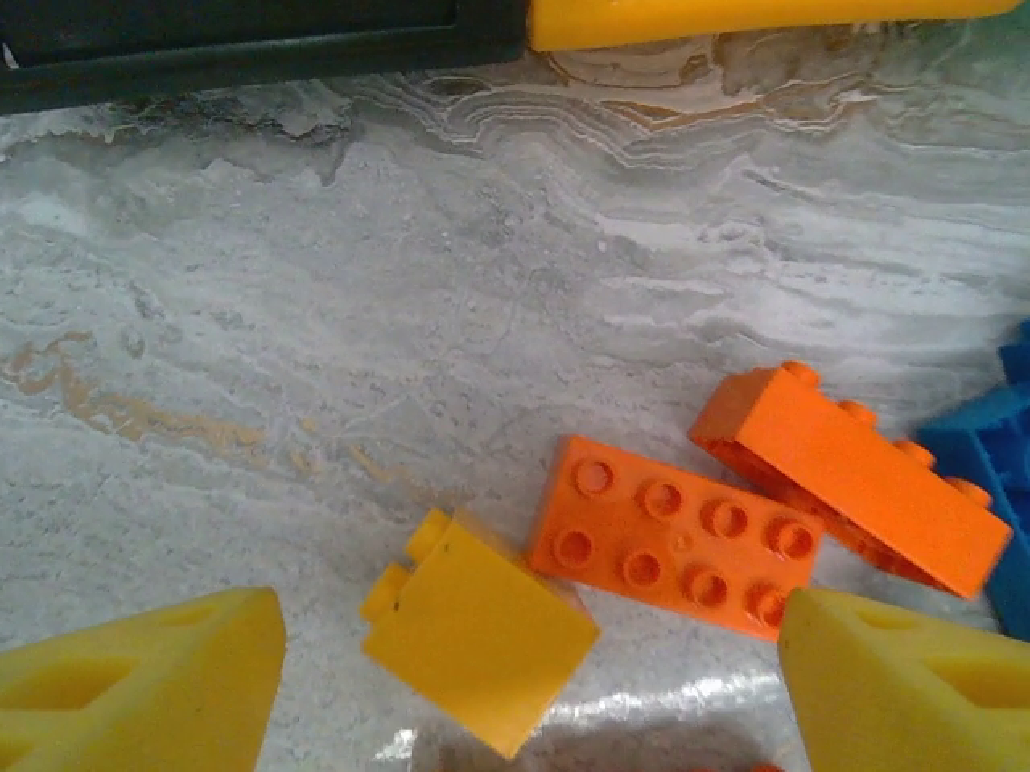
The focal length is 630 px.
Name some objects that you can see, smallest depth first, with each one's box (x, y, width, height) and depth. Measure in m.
black plastic tray: [0, 0, 526, 114], 0.127 m
yellow plastic object: [360, 510, 239, 248], 0.127 m
orange toy brick: [689, 362, 322, 236], 0.135 m
orange toy brick: [528, 436, 294, 204], 0.143 m

